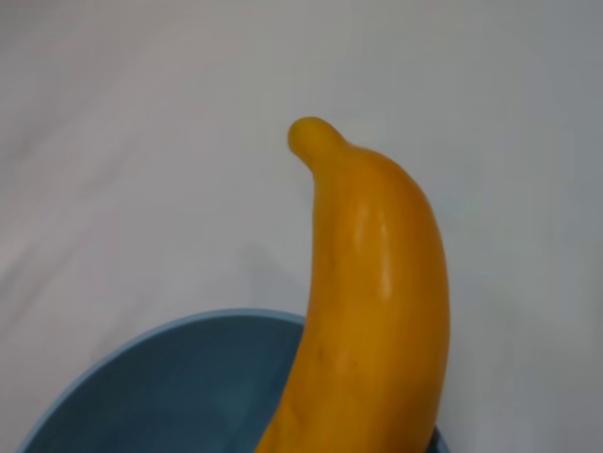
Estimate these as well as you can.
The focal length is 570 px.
* **the surface at (561, 282) distance to camera:** 26.4 centimetres.
* **the surface at (142, 263) depth from viewpoint:** 32.6 centimetres.
* **range to the surface at (571, 141):** 31.5 centimetres.
